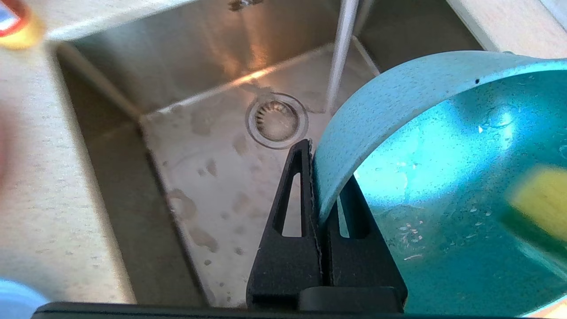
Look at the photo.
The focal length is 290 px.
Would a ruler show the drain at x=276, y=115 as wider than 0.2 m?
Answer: No.
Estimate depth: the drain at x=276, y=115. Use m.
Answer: Approx. 0.558 m.
